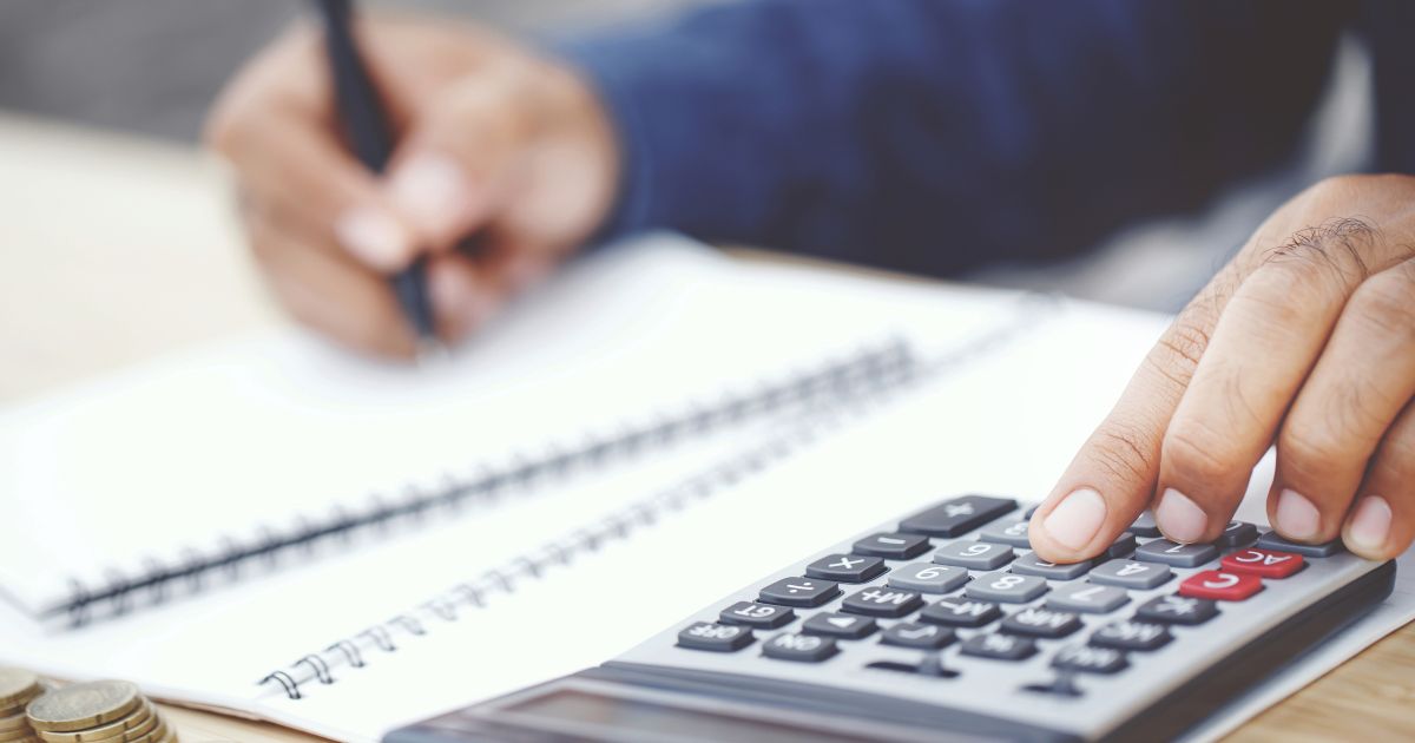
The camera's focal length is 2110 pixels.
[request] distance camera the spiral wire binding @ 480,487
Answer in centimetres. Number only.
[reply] 49
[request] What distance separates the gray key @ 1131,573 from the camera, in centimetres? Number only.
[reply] 36
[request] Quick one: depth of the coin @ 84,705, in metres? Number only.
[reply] 0.37
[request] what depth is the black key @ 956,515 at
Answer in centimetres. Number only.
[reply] 40
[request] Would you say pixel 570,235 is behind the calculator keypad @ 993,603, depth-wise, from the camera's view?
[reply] yes
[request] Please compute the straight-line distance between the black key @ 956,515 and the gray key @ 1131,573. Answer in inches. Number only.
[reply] 2
